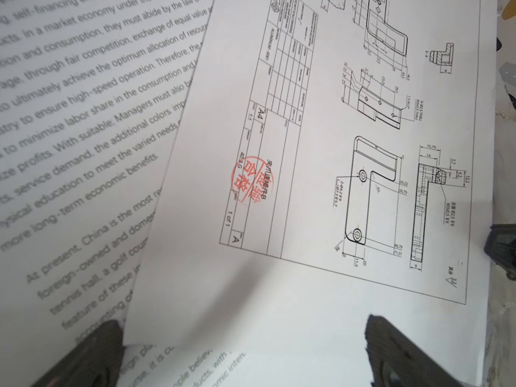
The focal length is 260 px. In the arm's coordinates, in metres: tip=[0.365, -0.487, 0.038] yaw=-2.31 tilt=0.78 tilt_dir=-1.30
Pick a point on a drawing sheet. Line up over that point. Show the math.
Drawing sheet: at (320, 296)
Where the gripper would land: (217, 321)
Error right in the picture: about 0.058 m
Error up in the picture: about 0.004 m
Picture right, in the arm's axes = (cos(yaw), sin(yaw)) = (cos(-2.31), sin(-2.31)) = (-0.674, -0.739)
Picture up, in the arm's axes = (-sin(yaw), cos(yaw)) = (0.739, -0.674)
Move = error right * picture right + error up * picture up = 0.058 * (-0.674, -0.739) + 0.004 * (0.739, -0.674) = (-0.036, -0.046) m
Goal = tip + move = (0.365, -0.487) + (-0.036, -0.046) = (0.329, -0.533) m
Length of the move = sqrt((-0.036)^2 + (-0.046)^2) = 0.058 m
Lined up already (within 0.02 m)? 0.058 >= 0.02, so no
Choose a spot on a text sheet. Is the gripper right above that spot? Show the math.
Text sheet: at (15, 109)
Where the gripper would land: (217, 321)
Error right in the picture: about -0.074 m
Error up in the picture: about 0.073 m
Picture right, in the arm's axes = (cos(yaw), sin(yaw)) = (cos(-2.31), sin(-2.31)) = (-0.674, -0.739)
Picture up, in the arm's axes = (-sin(yaw), cos(yaw)) = (0.739, -0.674)
Move = error right * picture right + error up * picture up = -0.074 * (-0.674, -0.739) + 0.073 * (0.739, -0.674) = (0.104, 0.005) m
Goal = tip + move = (0.365, -0.487) + (0.104, 0.005) = (0.469, -0.482) m
Length of the move = sqrt(0.104^2 + 0.005^2) = 0.104 m
Lined up (within 0.02 m)? 0.104 >= 0.02, so no
